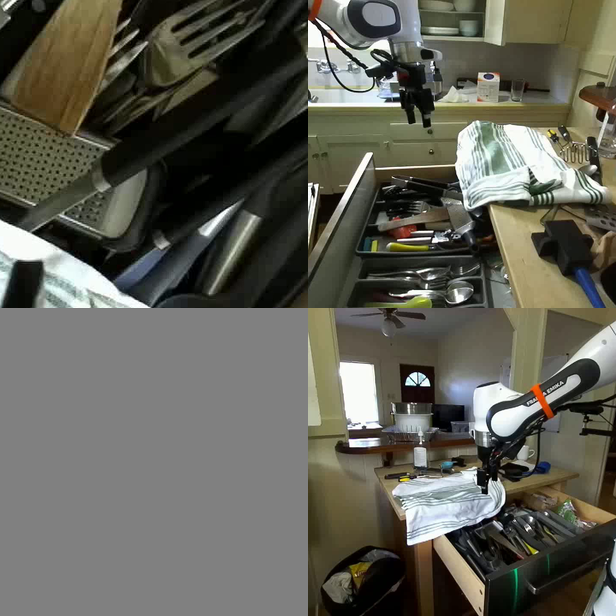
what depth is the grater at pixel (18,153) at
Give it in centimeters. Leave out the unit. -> 42.8
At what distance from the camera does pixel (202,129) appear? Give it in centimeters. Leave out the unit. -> 37.6
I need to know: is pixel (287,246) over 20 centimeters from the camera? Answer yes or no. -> yes
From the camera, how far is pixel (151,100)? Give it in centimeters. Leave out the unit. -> 43.4
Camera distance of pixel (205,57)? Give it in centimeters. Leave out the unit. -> 41.3
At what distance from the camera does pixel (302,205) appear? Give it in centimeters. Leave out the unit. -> 41.6
